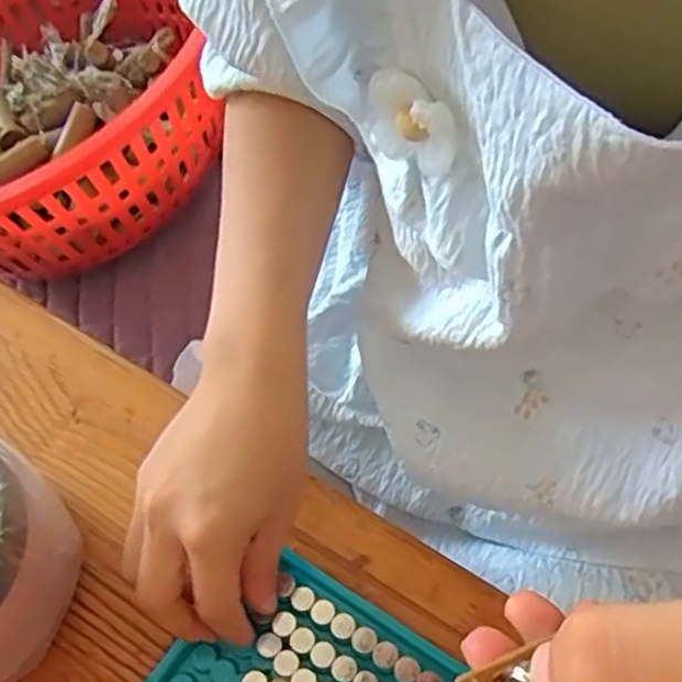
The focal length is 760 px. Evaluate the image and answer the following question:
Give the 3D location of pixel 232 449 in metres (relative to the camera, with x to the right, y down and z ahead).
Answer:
(-0.045, 0.045, 0.308)

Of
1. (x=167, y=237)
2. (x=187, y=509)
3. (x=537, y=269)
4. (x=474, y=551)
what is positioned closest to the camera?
(x=537, y=269)

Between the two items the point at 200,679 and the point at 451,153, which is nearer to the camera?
the point at 451,153

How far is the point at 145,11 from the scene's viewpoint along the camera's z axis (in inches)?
26.08

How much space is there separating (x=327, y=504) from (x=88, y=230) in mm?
272

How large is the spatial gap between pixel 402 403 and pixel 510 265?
12.4cm

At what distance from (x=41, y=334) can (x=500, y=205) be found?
12.03 inches

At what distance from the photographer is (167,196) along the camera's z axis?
55.4 centimetres

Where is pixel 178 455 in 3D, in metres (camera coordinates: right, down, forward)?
(-0.068, 0.048, 0.314)

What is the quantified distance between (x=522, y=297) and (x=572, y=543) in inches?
6.80

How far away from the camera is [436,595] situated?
13.65 inches

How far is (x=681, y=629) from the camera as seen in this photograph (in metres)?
0.131

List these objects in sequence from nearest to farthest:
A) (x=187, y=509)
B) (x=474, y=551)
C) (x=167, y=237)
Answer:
(x=187, y=509), (x=474, y=551), (x=167, y=237)

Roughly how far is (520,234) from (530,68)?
5.3 centimetres

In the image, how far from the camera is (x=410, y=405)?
1.191 ft

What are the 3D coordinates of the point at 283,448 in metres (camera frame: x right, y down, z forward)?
(-0.024, 0.046, 0.320)

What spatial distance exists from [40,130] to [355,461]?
32.8 cm

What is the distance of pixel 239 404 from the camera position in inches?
12.38

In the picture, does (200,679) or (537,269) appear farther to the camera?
(200,679)

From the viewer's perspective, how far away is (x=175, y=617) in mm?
315

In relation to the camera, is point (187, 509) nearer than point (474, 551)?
Yes

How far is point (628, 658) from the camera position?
13.2 cm

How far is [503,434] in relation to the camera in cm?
35.5
